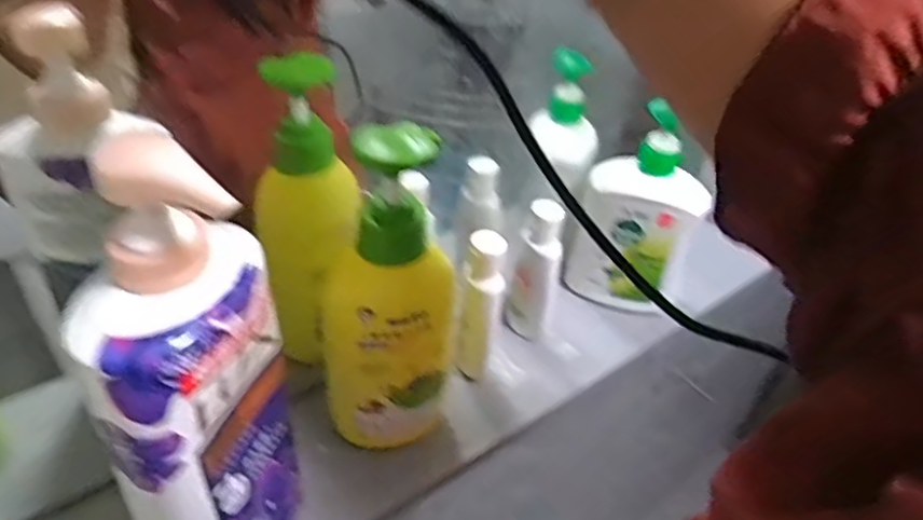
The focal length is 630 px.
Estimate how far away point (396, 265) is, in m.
0.351
